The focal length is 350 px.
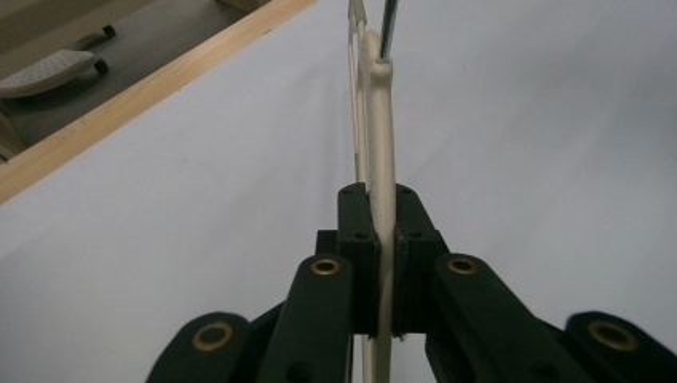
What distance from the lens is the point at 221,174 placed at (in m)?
0.278

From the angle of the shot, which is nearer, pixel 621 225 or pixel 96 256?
pixel 621 225

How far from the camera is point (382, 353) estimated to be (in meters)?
0.085

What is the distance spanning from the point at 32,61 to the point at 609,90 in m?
1.422

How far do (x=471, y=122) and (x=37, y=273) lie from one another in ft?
1.127

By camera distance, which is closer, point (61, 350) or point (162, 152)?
point (61, 350)

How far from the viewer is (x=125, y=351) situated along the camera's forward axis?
20.5 cm

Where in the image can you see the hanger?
(380, 152)

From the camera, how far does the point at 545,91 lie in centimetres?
28.0

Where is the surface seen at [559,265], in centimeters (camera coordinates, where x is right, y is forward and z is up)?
(12.8, 19.8, -4.4)

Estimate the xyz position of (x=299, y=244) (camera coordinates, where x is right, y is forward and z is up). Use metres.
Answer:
(-0.025, 0.231, -0.036)

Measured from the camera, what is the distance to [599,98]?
0.878 ft

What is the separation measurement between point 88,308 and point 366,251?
233 mm

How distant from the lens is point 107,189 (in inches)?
11.31

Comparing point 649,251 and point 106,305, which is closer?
point 649,251

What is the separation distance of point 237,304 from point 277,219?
0.062 metres

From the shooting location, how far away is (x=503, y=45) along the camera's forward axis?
0.321 m

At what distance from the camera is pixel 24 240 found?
267 mm
